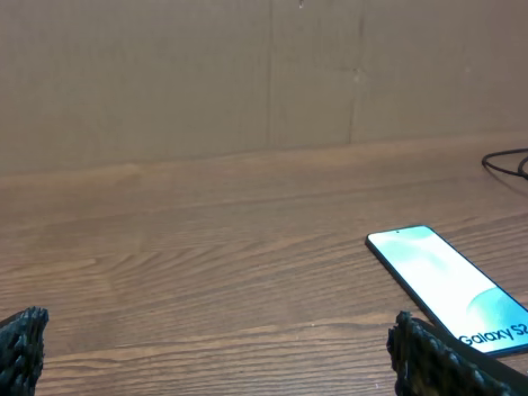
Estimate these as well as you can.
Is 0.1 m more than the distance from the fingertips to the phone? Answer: No
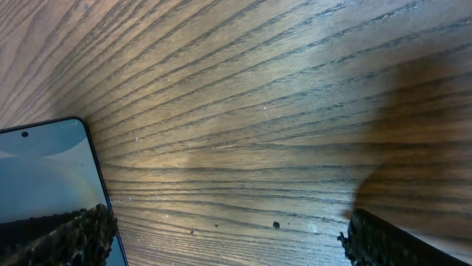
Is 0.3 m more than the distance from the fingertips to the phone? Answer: Yes
